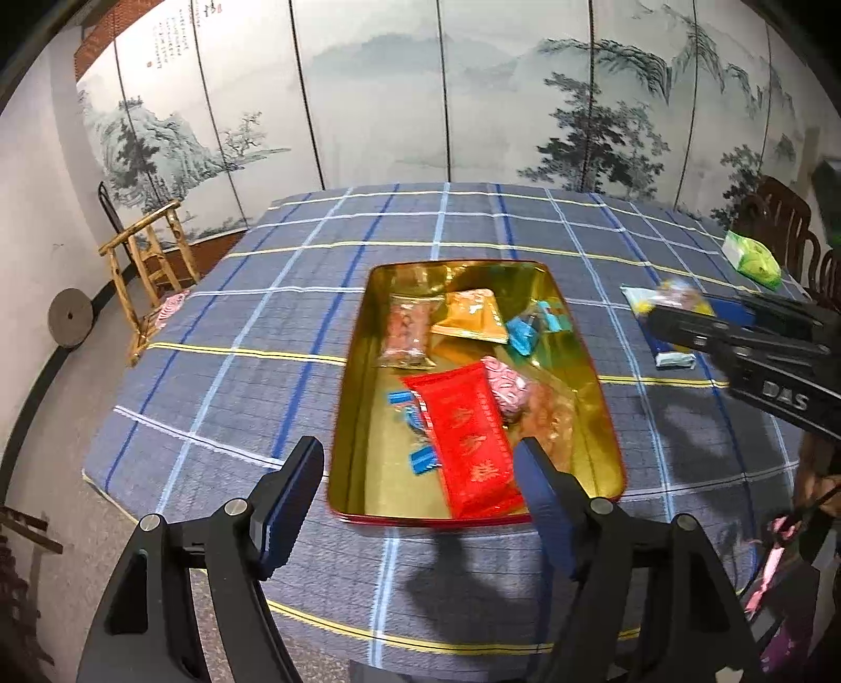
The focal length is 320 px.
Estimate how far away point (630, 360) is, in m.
0.268
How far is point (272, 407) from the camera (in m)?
0.264
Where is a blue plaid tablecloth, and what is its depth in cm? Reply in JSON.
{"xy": [263, 326], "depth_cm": 34.1}
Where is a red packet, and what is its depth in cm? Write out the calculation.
Position in the image: (468, 442)
Edges: (435, 452), (506, 431)
Size in pixels = √((506 - 435)² + (452 - 431)²) = 74 px
Actual size ≈ 4.9 cm
Depth = focal length · actual size / size in pixels = 320 · 4.9 / 74 = 21.2 cm
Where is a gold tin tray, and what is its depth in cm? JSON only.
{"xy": [589, 368], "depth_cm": 20.8}
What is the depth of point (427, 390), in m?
0.217
